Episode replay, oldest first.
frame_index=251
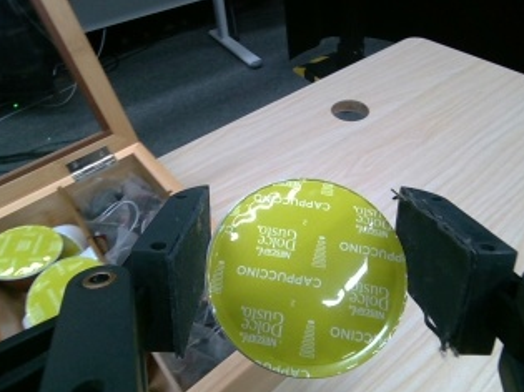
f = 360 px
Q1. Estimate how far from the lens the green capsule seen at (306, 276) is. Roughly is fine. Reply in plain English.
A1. It's roughly 9 centimeters from the lens.

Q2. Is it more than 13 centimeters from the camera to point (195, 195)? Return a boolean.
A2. False

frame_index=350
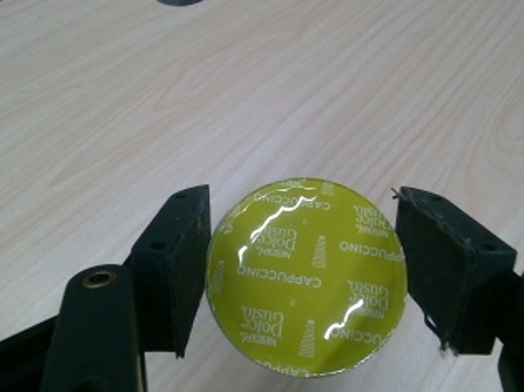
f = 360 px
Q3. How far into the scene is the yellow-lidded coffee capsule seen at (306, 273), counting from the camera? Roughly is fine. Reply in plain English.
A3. That's 9 centimeters.

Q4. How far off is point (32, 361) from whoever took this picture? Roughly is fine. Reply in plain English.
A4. Somewhere near 6 centimeters.

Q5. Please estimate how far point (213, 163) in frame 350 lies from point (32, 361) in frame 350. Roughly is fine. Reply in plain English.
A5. Straight line: 15 centimeters.

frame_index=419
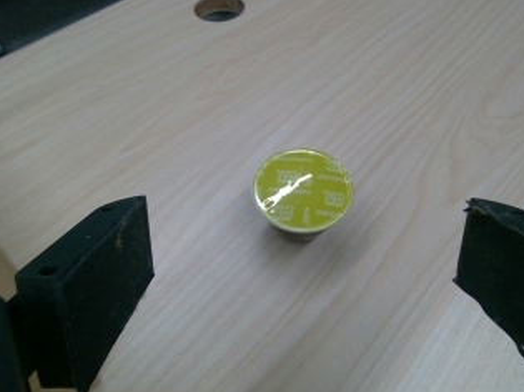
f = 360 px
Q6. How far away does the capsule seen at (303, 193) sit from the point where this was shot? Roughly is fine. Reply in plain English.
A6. 19 centimeters, roughly.

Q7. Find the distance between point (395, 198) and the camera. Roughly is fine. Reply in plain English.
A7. Around 23 centimeters.

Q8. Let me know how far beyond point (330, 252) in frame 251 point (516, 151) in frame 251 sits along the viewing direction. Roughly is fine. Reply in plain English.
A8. 31 centimeters behind.

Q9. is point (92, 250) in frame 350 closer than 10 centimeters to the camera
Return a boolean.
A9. False

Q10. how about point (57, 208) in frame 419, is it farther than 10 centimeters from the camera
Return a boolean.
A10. True

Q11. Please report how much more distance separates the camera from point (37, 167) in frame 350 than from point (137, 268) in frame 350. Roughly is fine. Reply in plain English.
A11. The gap is 13 centimeters.

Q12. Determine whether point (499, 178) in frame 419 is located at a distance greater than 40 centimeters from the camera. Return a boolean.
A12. False

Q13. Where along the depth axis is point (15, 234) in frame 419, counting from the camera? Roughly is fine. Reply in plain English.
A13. Depth: 22 centimeters.

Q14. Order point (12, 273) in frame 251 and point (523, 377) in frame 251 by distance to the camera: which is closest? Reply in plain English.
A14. It looks like point (523, 377) in frame 251 is nearer.

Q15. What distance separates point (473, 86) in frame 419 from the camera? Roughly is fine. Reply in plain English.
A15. Somewhere near 28 centimeters.

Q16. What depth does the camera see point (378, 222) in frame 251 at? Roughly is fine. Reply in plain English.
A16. 9 centimeters, roughly.

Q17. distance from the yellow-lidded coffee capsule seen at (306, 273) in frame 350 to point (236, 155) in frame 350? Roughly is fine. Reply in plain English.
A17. Best guess: 13 centimeters.

